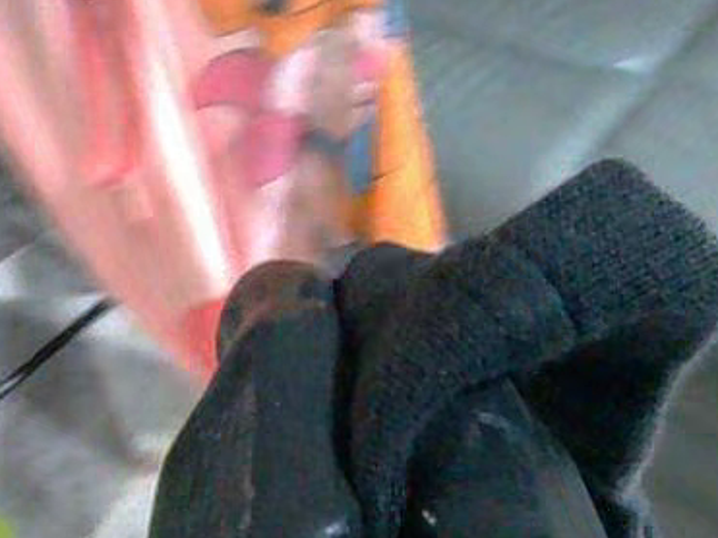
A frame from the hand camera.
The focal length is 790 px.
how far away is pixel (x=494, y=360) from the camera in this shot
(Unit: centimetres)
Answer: 6.6
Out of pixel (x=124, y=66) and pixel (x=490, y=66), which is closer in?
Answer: pixel (x=124, y=66)
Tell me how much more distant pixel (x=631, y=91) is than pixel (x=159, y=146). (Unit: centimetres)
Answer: 22.8
